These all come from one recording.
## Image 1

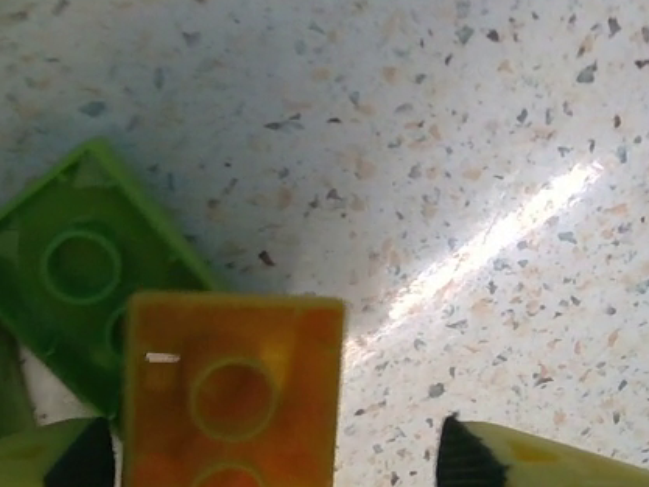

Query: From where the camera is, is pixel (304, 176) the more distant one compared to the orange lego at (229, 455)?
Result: yes
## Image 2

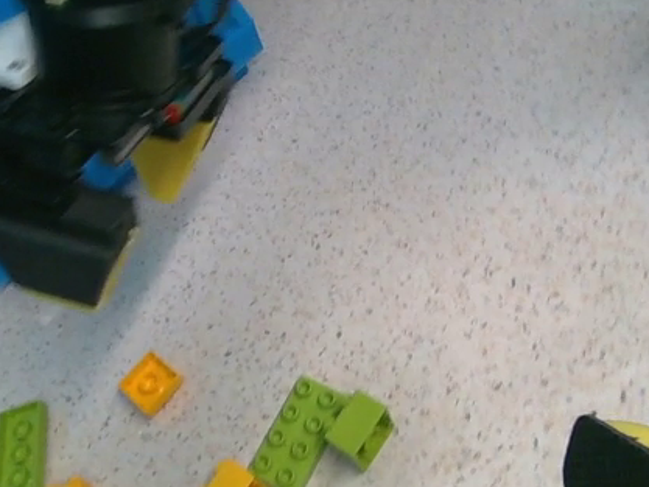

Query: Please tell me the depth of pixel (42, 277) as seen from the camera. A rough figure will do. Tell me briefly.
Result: About 23 cm from the camera.
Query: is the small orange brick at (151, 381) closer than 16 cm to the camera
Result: no
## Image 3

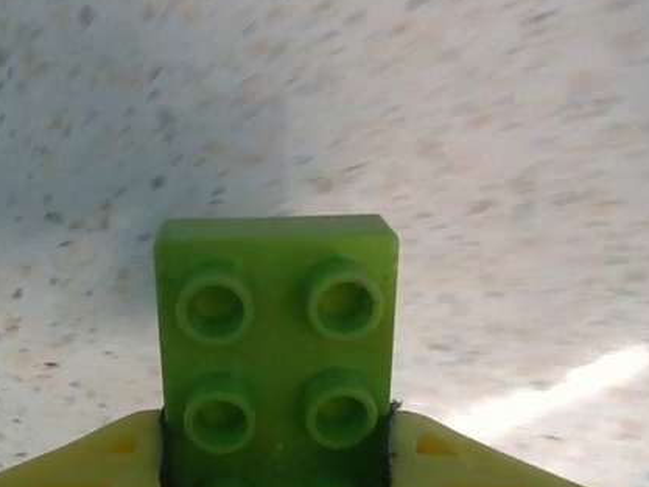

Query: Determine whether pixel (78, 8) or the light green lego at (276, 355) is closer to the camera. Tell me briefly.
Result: Going with the light green lego at (276, 355).
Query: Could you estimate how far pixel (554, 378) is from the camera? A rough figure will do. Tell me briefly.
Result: It's roughly 16 cm from the lens.
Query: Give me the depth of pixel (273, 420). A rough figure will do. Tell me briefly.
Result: I'd say 8 cm.
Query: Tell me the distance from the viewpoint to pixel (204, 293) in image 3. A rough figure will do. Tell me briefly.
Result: I'd say 8 cm.
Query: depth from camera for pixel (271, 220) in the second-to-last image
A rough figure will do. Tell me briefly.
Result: It's about 45 cm away.
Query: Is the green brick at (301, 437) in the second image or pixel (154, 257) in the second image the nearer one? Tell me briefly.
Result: Closer: the green brick at (301, 437) in the second image
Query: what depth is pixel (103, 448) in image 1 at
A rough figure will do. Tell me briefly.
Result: Maybe 9 cm.
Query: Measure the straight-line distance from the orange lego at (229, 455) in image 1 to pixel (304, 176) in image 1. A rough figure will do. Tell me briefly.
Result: It comes to 5 cm.
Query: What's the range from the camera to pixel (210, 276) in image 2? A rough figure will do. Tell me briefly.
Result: Its depth is about 44 cm.
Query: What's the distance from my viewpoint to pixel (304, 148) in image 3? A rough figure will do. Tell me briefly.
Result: Roughly 14 cm.
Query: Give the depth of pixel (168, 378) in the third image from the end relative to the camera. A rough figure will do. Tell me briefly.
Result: Depth: 8 cm.
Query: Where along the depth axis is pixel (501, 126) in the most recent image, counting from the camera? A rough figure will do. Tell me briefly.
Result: Approximately 15 cm.
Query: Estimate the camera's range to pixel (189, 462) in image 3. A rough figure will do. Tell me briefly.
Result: 8 cm, roughly.
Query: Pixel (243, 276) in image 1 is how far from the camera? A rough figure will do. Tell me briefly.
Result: Pixel (243, 276) in image 1 sits about 12 cm away.
